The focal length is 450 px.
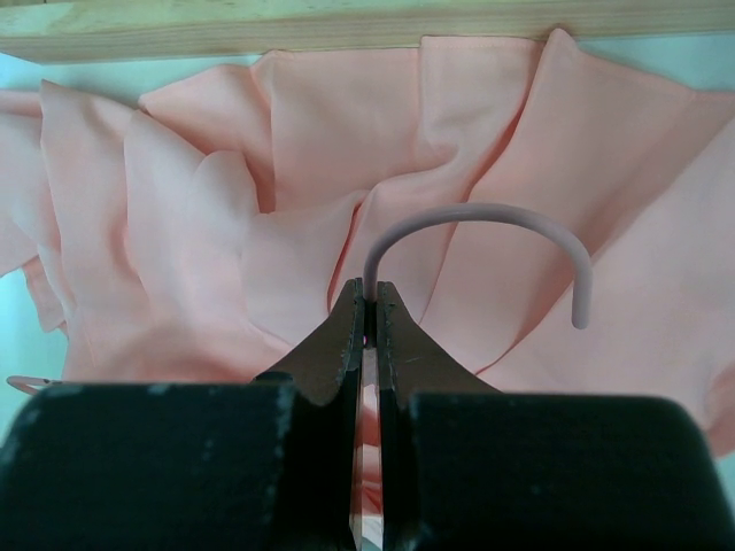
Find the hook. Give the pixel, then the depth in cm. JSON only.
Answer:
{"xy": [370, 287], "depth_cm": 14.1}

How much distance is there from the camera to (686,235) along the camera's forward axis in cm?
21.7

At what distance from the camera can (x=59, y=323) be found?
348 millimetres

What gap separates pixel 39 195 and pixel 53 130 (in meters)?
0.043

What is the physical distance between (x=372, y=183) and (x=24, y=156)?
0.216 meters

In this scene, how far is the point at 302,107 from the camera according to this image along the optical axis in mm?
276

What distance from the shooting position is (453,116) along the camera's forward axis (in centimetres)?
24.7

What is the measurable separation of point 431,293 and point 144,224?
188 mm

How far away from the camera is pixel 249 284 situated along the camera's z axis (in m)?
0.231

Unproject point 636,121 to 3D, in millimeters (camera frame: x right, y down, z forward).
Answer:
(141, -84, 237)

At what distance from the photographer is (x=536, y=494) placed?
0.035 meters

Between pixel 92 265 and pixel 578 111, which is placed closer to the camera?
pixel 578 111

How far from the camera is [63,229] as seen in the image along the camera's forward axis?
0.937 ft

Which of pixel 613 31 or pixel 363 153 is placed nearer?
pixel 613 31

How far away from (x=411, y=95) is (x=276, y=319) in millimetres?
152

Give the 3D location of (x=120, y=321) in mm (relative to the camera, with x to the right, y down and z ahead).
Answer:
(-184, 32, 324)

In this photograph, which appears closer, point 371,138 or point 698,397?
point 698,397

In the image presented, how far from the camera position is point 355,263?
24.2cm
